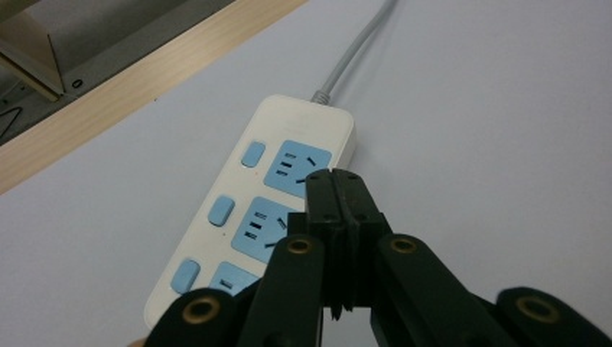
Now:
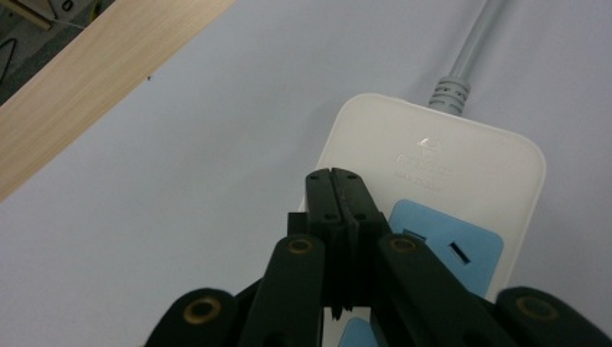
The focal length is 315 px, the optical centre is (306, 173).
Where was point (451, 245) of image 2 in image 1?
[308, 159]
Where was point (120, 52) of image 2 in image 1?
[135, 90]
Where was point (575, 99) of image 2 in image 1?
[390, 108]
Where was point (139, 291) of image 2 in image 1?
[127, 223]
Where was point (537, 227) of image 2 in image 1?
[369, 170]
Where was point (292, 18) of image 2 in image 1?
[248, 69]
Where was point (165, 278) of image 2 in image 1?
[147, 213]
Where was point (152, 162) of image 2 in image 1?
[149, 146]
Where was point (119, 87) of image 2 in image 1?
[131, 110]
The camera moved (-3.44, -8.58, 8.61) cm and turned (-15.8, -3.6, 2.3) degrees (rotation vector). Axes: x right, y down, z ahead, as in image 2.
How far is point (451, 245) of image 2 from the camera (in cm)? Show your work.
Match in image 1: (308, 159)
Lens distortion: small
Corrected for the turn = (308, 159) rotated by (15.8, 3.6, -2.3) degrees = (326, 68)
Shift in y = 68 − 245 = -177 px
Pixels from centre = 68 − 173 = -105 px
Depth = (focal length × move down − pixels from centre × move ahead) ÷ shift = (315 × (-8.58) − (-105) × 8.61) ÷ (-177) = (-2702.7 − (-904.05)) ÷ (-177) = -1798.65 ÷ (-177) = 10.2 cm
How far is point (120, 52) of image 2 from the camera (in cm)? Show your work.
Match in image 1: (135, 90)
Lens distortion: small
Corrected for the turn = (135, 90) rotated by (15.8, 3.6, -2.3) degrees = (137, 0)
Shift in y = 0 − 52 = -52 px
Pixels from centre = 0 − 173 = -173 px
Depth = (focal length × move down − pixels from centre × move ahead) ÷ shift = (315 × (-8.58) − (-173) × 8.61) ÷ (-52) = (-2702.7 − (-1489.53)) ÷ (-52) = -1213.17 ÷ (-52) = 23.3 cm
